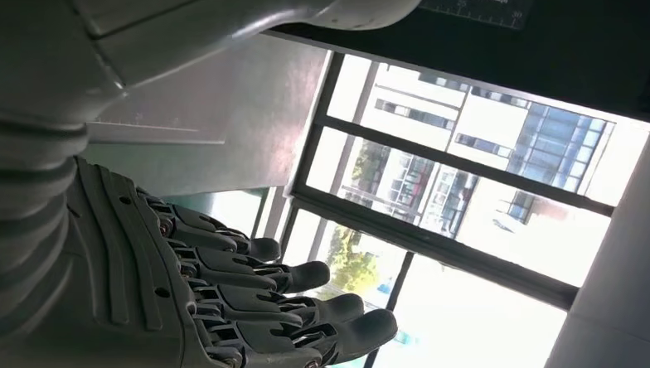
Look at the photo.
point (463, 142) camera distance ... 209 cm
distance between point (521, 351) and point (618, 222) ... 82 cm
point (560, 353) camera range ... 175 cm
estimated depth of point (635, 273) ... 166 cm
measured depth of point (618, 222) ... 169 cm
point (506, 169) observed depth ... 201 cm
